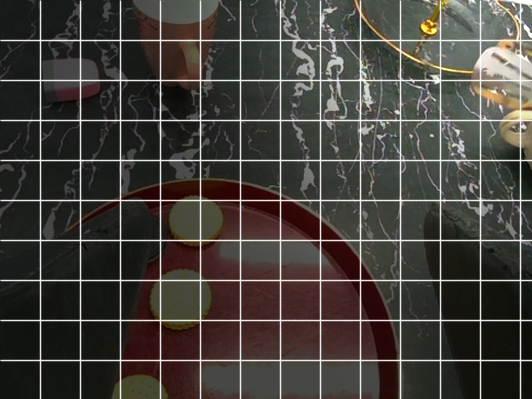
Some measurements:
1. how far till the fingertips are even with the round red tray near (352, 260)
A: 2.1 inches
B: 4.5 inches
B
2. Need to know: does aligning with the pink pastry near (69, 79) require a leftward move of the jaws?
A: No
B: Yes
B
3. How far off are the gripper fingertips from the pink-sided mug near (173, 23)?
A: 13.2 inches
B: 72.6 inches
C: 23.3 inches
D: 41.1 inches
A
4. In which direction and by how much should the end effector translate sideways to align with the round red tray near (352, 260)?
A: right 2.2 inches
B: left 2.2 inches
A
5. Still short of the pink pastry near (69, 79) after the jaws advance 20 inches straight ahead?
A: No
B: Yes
A
